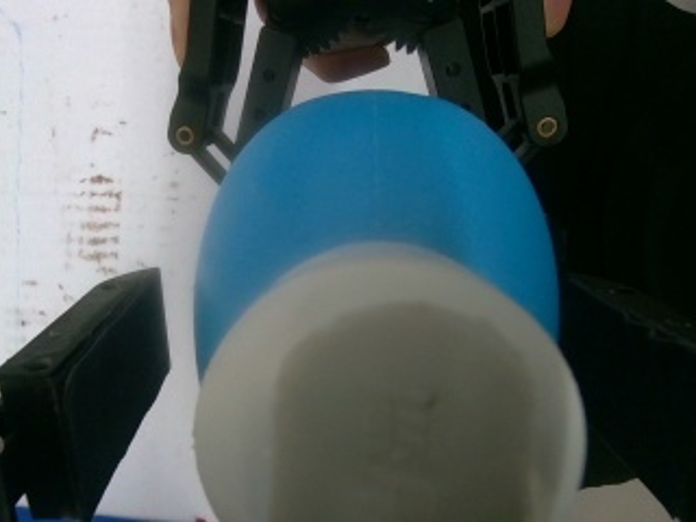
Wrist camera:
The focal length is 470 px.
pixel [568, 35] depth from viewpoint (cm):
43.2
measured depth of pixel [392, 405] (cm):
6.3
camera-to-pixel [105, 431] distance (cm):
7.2
pixel [168, 414] z-depth (cm):
35.1
pixel [170, 312] z distance from camera (cm):
34.4
pixel [568, 35] to pixel [170, 312] dist (cm):
41.3
est. distance pixel [105, 431] to pixel [392, 405] (cm):
4.6
